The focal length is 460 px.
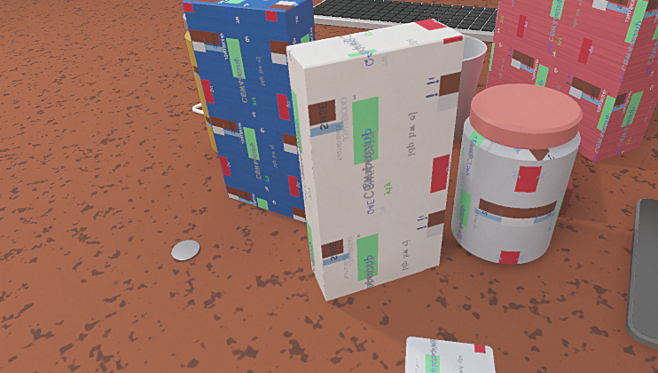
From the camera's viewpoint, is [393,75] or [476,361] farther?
[476,361]

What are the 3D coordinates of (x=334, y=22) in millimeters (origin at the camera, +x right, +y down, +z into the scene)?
(10, -295, 828)

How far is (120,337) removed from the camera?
324 millimetres

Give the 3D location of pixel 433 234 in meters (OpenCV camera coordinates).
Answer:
(0.075, 0.035, 0.337)

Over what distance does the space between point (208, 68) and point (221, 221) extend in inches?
5.41

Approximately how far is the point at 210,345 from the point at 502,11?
1.477 feet

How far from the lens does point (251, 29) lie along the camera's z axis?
1.045 ft

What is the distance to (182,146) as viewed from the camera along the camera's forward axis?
527mm

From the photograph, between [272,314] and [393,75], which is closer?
[393,75]

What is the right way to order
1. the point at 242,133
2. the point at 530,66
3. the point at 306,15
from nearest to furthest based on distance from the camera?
the point at 306,15
the point at 242,133
the point at 530,66

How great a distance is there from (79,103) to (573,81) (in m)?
0.618

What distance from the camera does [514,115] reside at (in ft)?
0.991

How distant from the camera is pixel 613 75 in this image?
0.410 metres

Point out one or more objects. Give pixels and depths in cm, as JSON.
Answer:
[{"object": "jar", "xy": [514, 170], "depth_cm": 30.2}, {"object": "box", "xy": [375, 149], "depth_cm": 27.5}, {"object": "coin", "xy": [185, 250], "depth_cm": 38.7}]

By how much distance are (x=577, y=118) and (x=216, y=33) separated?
252 millimetres

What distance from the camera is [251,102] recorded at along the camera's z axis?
35.8cm

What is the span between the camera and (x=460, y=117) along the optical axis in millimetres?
476

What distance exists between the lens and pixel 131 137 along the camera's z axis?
55.3cm
